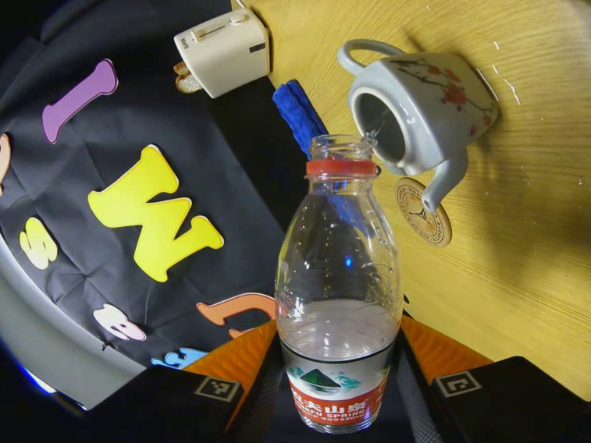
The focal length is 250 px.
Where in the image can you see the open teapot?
(419, 113)

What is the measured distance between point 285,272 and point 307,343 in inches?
1.51

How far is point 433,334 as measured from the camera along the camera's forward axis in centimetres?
10.1

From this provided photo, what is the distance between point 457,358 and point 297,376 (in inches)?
3.08

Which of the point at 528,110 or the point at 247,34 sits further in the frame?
the point at 247,34

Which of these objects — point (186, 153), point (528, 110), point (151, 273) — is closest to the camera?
point (528, 110)

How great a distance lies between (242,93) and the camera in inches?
21.13

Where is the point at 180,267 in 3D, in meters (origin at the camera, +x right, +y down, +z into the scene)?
(-0.354, 0.156, 0.687)

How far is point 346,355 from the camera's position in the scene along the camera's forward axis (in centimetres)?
9.3

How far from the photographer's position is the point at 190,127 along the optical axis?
53.5 cm

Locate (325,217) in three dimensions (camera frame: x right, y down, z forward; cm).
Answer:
(1.2, -0.2, 9.9)

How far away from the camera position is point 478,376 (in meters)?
0.056

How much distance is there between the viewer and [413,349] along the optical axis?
9.3 cm

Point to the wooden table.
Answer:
(567, 187)

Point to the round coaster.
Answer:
(424, 212)

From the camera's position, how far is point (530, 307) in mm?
154

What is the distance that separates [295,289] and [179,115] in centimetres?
60.7

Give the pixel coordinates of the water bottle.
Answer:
(338,296)

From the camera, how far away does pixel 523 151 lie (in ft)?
0.340

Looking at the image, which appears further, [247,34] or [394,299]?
[247,34]

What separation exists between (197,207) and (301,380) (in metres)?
0.596
